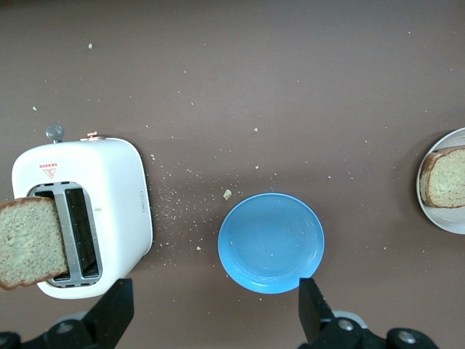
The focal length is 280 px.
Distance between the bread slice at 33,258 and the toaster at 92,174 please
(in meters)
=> 0.124
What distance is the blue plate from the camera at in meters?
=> 0.541
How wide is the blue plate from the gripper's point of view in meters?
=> 0.198
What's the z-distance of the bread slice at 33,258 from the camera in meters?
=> 0.346
